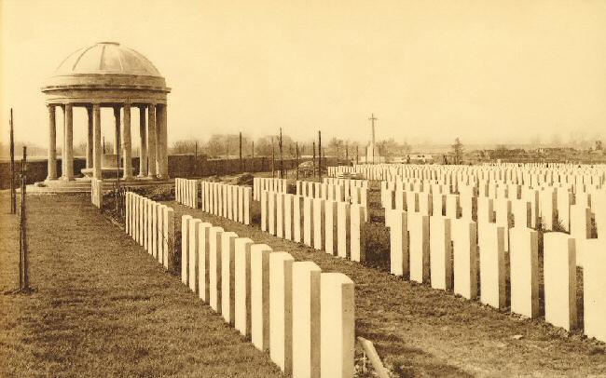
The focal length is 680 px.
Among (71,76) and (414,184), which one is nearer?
(414,184)

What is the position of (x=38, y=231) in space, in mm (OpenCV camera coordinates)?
(-6444, 1034, 16531)

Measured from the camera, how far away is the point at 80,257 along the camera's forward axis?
1225cm

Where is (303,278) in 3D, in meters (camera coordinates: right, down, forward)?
(0.00, 0.72, 5.41)

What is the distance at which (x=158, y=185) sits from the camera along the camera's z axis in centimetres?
3191

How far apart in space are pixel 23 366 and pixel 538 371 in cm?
444

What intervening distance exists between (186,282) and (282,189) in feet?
41.6

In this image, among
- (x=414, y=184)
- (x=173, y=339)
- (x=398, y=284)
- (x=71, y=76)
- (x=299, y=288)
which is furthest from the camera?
(x=71, y=76)

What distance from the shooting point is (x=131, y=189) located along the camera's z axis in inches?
1109

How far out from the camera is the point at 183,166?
48.3 metres

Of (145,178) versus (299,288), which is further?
(145,178)

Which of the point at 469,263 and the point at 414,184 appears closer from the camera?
the point at 469,263

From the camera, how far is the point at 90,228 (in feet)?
56.6

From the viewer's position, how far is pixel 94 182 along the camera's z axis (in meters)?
25.4

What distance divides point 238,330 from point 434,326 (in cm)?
210

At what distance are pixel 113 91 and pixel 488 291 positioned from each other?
26013 millimetres

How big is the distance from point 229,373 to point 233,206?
1316 cm

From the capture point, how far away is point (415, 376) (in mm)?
5516

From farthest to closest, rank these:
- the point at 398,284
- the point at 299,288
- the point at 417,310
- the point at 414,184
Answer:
the point at 414,184
the point at 398,284
the point at 417,310
the point at 299,288

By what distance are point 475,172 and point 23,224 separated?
924 inches

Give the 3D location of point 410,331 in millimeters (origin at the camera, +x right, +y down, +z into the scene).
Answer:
(1112, 1478, 7004)

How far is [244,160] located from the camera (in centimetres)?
5875

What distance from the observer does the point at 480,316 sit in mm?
7914
